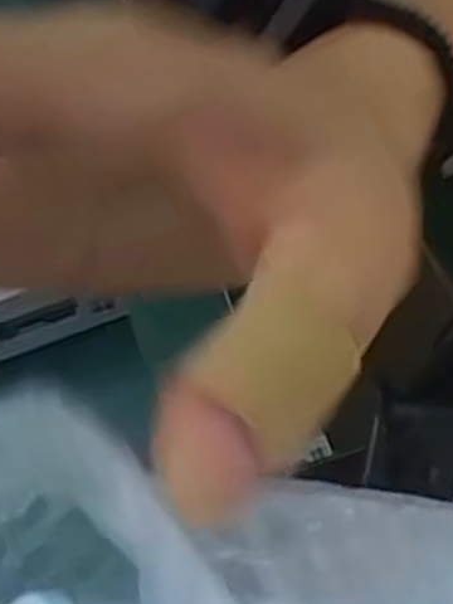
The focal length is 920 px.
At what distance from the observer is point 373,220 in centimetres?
15.4

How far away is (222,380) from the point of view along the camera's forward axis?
0.419ft

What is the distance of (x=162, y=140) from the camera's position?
0.473ft

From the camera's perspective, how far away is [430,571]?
182 mm

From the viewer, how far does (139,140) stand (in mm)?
141

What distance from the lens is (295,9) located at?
23.7 cm

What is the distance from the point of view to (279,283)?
0.142 meters

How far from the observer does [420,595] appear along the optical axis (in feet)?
0.588

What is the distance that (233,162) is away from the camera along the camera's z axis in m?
0.152

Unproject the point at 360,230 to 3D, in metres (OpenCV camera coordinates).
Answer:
(0.022, -0.012, 0.151)
